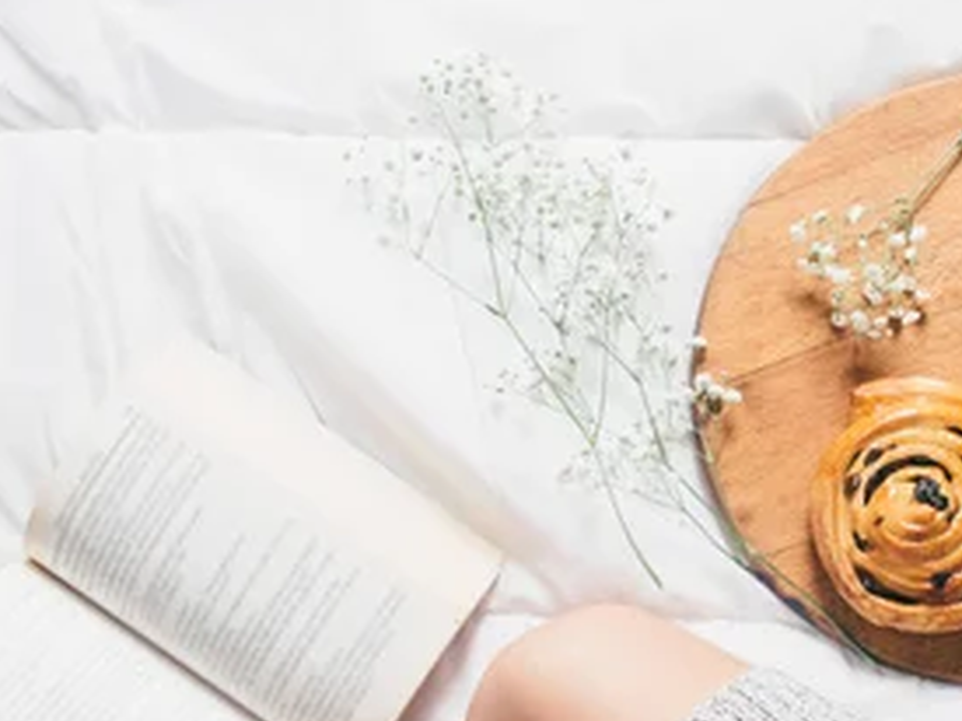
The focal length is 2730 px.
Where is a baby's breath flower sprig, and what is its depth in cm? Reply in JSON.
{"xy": [564, 288], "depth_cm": 117.2}
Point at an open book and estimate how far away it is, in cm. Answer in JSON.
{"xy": [169, 670], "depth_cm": 115.5}
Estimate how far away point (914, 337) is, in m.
1.13
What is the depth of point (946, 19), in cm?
119.1
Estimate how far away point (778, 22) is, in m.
1.20
